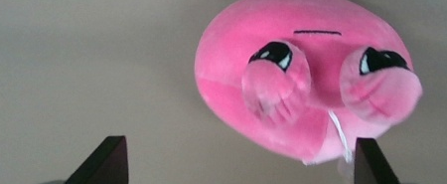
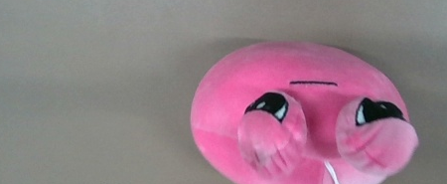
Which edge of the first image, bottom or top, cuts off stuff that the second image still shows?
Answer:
Top
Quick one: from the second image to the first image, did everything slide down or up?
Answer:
Up
